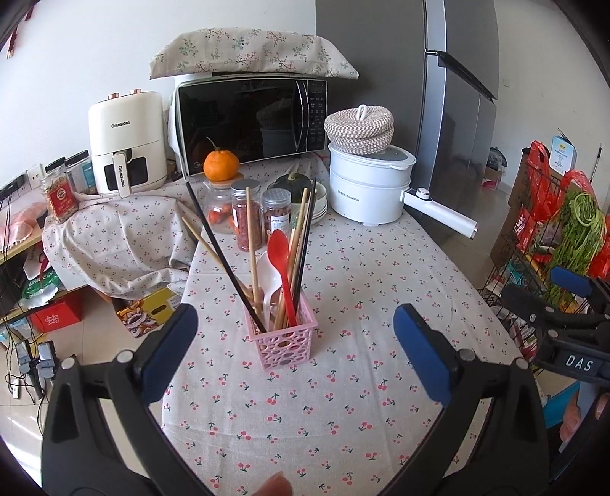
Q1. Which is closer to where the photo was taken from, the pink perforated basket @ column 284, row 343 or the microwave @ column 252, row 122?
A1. pink perforated basket

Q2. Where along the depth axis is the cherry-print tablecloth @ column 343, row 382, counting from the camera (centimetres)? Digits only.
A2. 27.4

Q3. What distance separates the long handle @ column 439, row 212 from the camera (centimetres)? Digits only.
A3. 46.9

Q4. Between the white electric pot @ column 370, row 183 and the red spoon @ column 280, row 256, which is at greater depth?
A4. white electric pot

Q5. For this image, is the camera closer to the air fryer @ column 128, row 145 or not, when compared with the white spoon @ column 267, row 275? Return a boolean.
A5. false

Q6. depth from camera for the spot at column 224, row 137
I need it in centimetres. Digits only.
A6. 55.7

